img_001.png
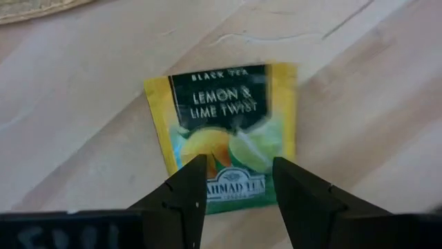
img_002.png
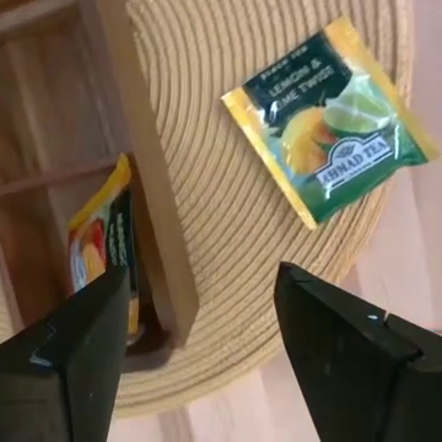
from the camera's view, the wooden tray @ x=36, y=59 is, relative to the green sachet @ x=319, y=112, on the left.
